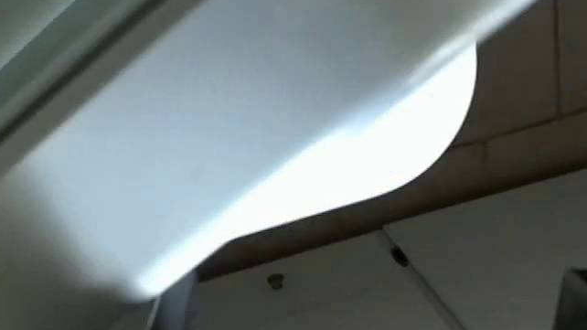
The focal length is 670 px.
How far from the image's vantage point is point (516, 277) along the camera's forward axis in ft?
3.359

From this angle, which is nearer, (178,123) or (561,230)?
(178,123)

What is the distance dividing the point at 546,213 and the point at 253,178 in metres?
1.159

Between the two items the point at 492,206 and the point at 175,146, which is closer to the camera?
the point at 175,146

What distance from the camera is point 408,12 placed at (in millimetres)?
123

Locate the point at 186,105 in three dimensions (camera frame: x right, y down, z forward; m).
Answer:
(-0.019, -0.010, 0.118)

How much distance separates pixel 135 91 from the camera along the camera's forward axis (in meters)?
0.114

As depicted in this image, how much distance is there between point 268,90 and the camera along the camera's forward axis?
0.399ft

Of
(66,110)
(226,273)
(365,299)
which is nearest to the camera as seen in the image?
(66,110)

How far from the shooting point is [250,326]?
3.368 feet

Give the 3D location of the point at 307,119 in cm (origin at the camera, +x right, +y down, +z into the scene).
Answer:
(0.2, -0.8, 12.7)

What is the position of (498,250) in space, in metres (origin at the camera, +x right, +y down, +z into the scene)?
(0.333, 0.140, 1.112)

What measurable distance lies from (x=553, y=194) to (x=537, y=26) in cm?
30.1

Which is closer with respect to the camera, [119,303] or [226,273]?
[119,303]

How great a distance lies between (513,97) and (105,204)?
4.057 feet

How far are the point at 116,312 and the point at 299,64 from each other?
6.1 centimetres

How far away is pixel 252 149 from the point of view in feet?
0.413

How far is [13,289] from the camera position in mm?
123

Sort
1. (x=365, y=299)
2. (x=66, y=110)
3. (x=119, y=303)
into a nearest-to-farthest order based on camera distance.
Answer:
1. (x=66, y=110)
2. (x=119, y=303)
3. (x=365, y=299)

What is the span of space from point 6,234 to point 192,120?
1.56 inches

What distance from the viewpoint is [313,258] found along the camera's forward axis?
3.916ft

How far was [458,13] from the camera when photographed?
12.6 centimetres
